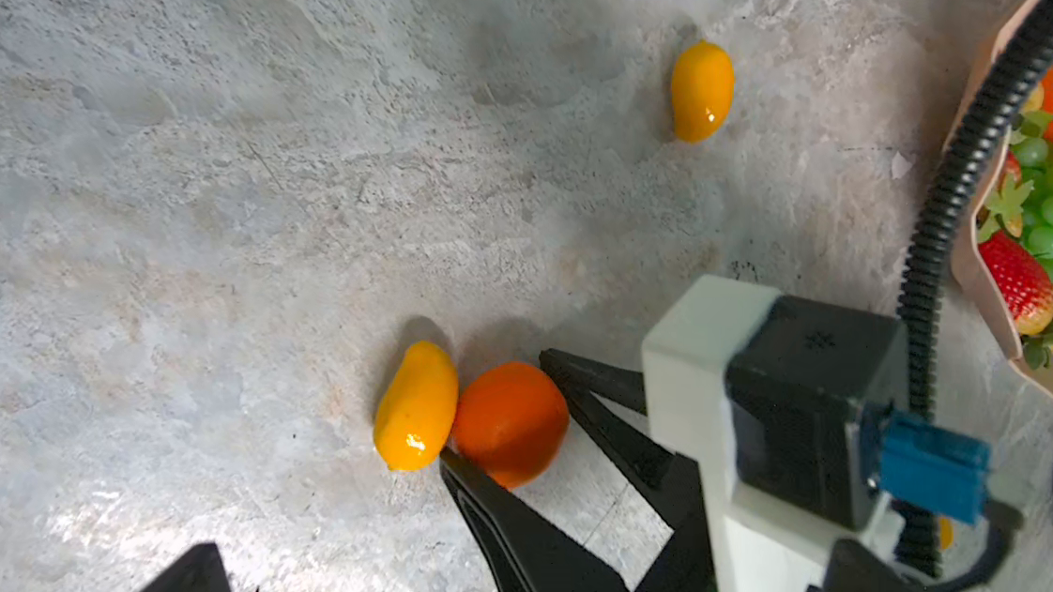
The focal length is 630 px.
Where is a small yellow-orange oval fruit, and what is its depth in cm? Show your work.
Pixel: (412, 428)
Edges: (386, 392), (451, 426)
Size in the image = √((451 − 386)² + (426 − 392)²) = 73 px
True size ≈ 2.4 cm
Depth = focal length × true size ÷ size in the image = 630 × 2.4 ÷ 73 = 20.7 cm
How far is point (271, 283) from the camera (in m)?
0.204
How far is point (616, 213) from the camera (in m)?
0.270
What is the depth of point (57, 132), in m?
0.174
